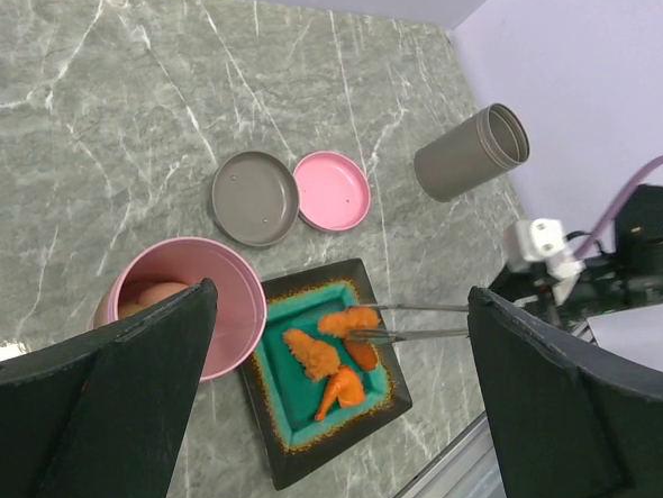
> right shift needed to reach the teal plate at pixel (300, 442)? Reply YES or NO.
NO.
> Tell me the distance from the camera to the teal plate. Report lengths in centimeters. Leave out the unit.
47.0
> Should the hand be moved left or right to match up with the grey round dish at pixel (255, 195)?
left
> In the direction the gripper is pointing, how far off is the grey round dish at pixel (255, 195)? Report lengths in centimeters. Leave out the unit.
30.0
